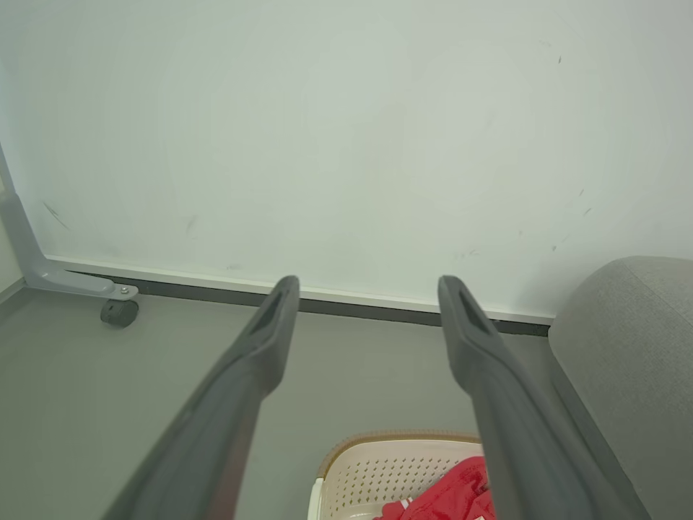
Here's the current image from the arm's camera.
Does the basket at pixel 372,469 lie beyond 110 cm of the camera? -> nope
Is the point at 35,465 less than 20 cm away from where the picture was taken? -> nope
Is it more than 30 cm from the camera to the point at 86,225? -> yep
